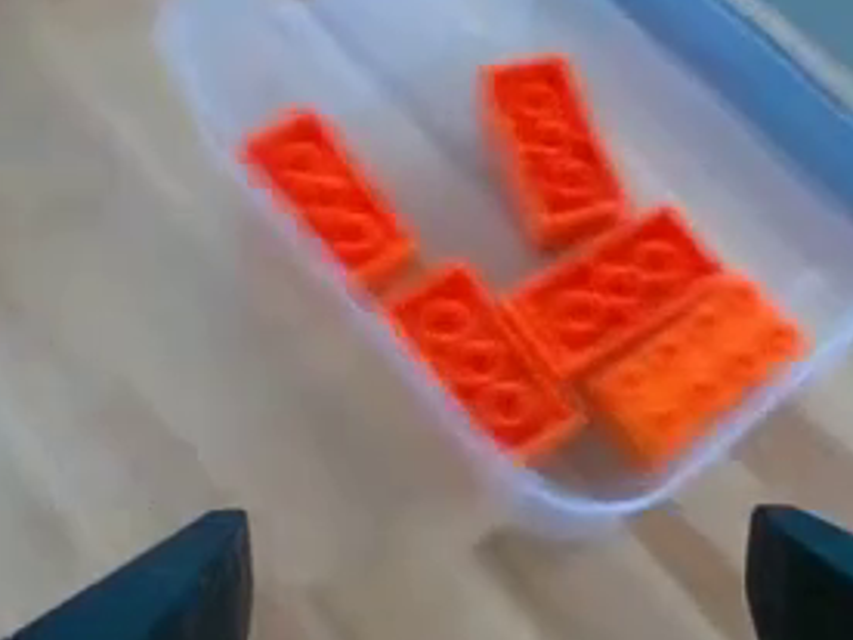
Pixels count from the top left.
Which direction, left or right, in the image should the orange brick at (619, 285) be carried to place it onto the orange block at (446, 313)? -> left
Suppose the picture is mirrored top-to-bottom. Is the orange brick at (619, 285) then to the left or right of the orange block at (446, 313)? -> right
